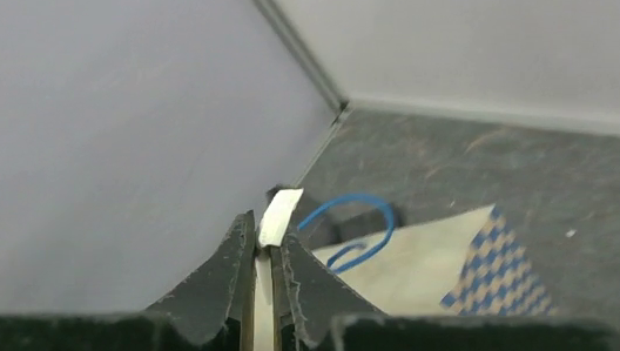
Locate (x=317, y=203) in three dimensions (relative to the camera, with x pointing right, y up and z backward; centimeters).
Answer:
(1.1, -4.7, -85.6)

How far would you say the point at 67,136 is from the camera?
2.406ft

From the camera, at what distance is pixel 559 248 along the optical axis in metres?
0.61

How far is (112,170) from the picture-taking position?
787mm

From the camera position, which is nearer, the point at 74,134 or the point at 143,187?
the point at 74,134

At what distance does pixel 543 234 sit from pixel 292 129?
51.8 cm

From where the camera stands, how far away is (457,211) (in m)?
0.71

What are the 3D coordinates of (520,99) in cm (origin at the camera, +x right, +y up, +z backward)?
(30.2, 11.0, -75.4)

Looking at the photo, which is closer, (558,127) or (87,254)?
(558,127)

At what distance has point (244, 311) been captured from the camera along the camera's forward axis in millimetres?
81

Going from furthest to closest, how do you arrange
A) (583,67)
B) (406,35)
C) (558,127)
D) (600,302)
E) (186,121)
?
(186,121) > (406,35) > (558,127) > (583,67) > (600,302)

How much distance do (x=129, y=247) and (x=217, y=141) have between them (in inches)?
9.36

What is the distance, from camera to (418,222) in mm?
737

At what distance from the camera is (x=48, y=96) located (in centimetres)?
70.7

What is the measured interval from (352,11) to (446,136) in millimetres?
248

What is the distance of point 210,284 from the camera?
90 mm

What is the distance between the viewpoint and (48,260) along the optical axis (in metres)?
0.75

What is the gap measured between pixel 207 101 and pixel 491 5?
18.55 inches

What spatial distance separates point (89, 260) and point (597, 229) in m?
0.71

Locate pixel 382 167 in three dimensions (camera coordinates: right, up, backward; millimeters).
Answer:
(117, 14, -849)

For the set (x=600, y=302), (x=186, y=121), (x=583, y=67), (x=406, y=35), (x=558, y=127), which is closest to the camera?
(x=600, y=302)

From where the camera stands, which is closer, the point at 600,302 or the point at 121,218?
the point at 600,302
